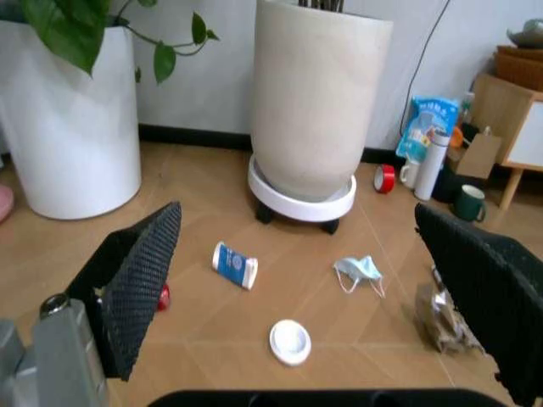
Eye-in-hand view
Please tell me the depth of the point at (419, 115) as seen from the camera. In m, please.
1.268 m
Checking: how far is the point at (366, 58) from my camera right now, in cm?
72.1 cm
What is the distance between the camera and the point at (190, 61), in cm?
119.6 cm
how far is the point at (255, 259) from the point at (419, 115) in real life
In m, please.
0.989 m
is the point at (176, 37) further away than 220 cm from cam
no
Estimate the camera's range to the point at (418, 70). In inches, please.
50.3 in
